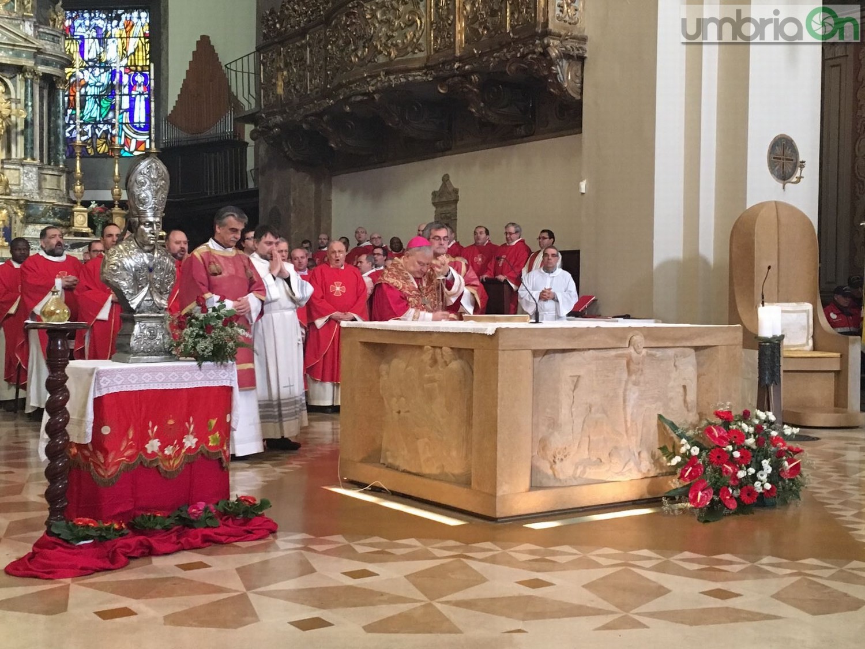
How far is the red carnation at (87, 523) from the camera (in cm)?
482.4
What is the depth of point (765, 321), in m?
7.141
